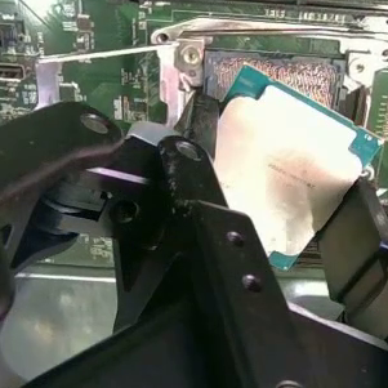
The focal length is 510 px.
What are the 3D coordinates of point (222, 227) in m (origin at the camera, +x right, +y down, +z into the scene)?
(0.005, 0.006, 0.088)

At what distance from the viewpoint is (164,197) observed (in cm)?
10.3

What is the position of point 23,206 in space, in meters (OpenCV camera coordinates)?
(-0.028, 0.002, 0.088)

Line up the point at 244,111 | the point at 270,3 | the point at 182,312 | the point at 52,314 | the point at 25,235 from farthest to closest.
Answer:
1. the point at 52,314
2. the point at 270,3
3. the point at 244,111
4. the point at 25,235
5. the point at 182,312

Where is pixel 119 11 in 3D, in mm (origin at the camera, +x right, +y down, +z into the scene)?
(-30, -75, 211)

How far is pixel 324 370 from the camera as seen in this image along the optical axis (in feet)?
0.26

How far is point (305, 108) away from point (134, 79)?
0.358ft

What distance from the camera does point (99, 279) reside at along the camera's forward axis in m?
0.27

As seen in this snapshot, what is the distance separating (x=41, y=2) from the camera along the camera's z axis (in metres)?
0.21

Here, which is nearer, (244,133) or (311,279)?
(244,133)

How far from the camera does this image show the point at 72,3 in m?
0.21

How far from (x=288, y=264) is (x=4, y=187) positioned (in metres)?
0.10

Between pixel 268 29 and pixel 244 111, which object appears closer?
pixel 244 111

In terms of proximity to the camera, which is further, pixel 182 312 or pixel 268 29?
pixel 268 29

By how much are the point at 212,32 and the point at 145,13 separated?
0.03 meters

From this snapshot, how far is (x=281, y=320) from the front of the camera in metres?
0.07

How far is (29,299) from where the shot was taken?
0.26 meters

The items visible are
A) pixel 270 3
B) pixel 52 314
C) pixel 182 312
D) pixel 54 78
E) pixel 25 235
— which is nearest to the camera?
pixel 182 312

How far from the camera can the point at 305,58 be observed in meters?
0.21

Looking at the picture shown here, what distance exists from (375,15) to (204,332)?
0.17m

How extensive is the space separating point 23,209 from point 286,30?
0.15 meters

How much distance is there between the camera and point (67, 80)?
0.23 metres

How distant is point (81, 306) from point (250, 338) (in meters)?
0.20
